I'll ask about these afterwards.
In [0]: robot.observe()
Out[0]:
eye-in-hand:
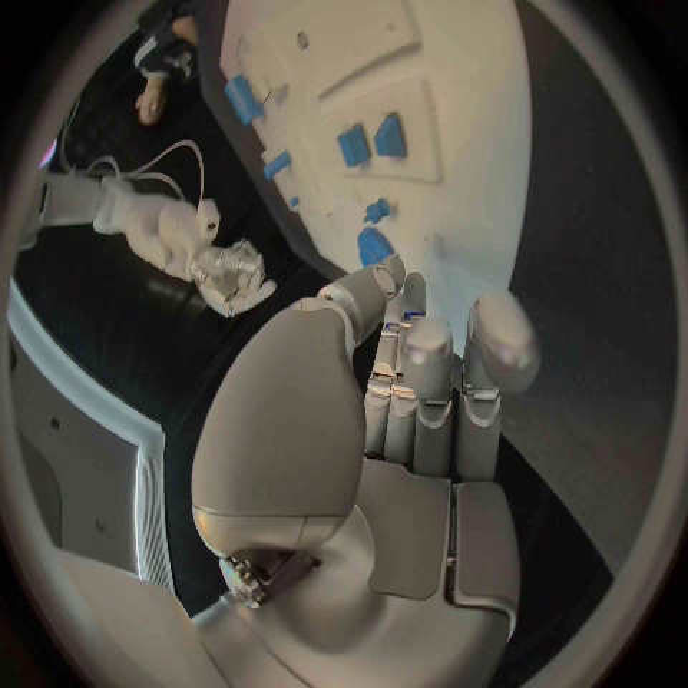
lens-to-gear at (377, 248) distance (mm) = 198
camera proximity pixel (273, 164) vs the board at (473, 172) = board at (473, 172)
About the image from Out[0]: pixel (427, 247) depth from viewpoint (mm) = 152
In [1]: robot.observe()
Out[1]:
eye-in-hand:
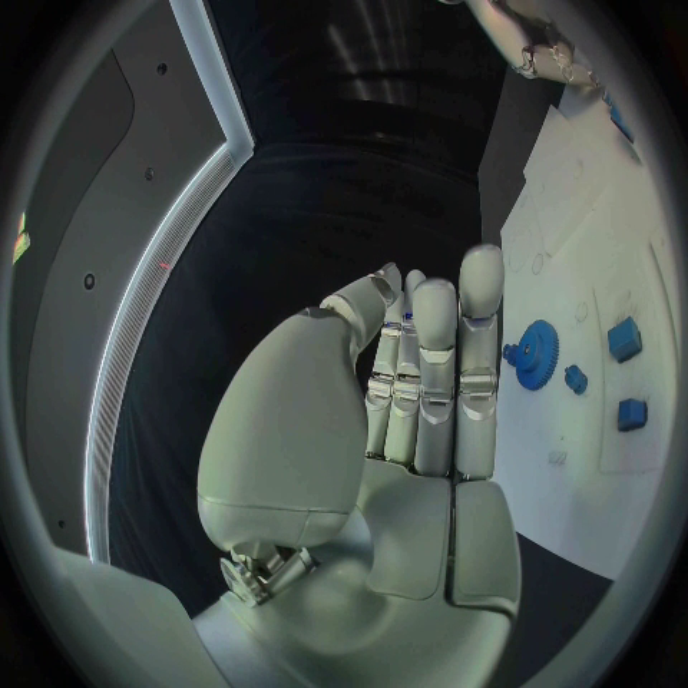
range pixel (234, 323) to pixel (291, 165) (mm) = 1014
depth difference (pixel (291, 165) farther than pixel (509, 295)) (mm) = 921
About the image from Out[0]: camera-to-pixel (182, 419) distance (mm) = 1162
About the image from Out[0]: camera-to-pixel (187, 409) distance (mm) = 1174
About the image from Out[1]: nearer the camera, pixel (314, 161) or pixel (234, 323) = pixel (234, 323)
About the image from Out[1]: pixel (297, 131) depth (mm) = 1182
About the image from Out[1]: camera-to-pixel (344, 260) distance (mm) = 791
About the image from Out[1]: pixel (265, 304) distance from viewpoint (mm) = 813
